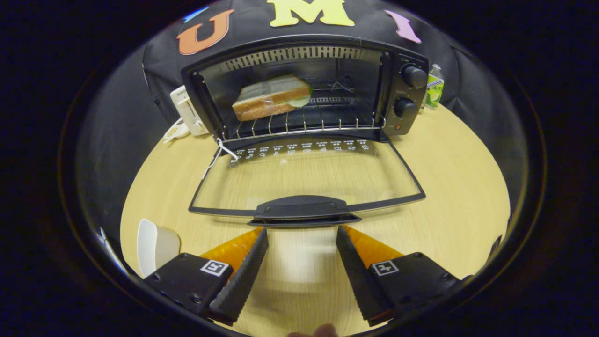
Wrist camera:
Prompt: the depth at the wrapped white-bread sandwich at 273,97? Give it in centimetres. Use a full sentence.
Response: The range from the camera to the wrapped white-bread sandwich at 273,97 is 17.0 cm.

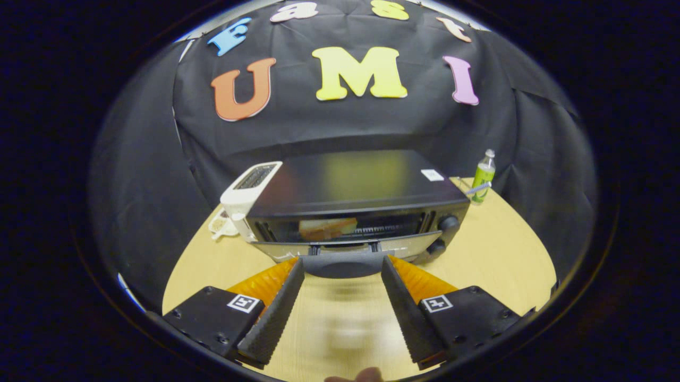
Prompt: the depth at the white pop-up toaster at 249,185? Give it in centimetres. Use a full sentence.
Response: The range from the camera to the white pop-up toaster at 249,185 is 33.1 cm.

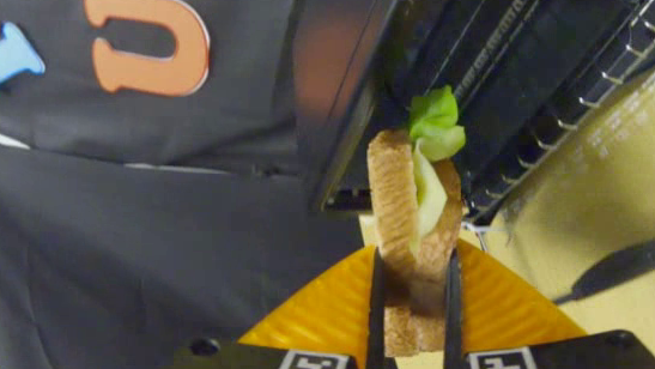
Prompt: the depth at the orange ribbed plate at 499,309? Give it in centimetres. Use a full sentence.
Response: The range from the camera to the orange ribbed plate at 499,309 is 9.4 cm.

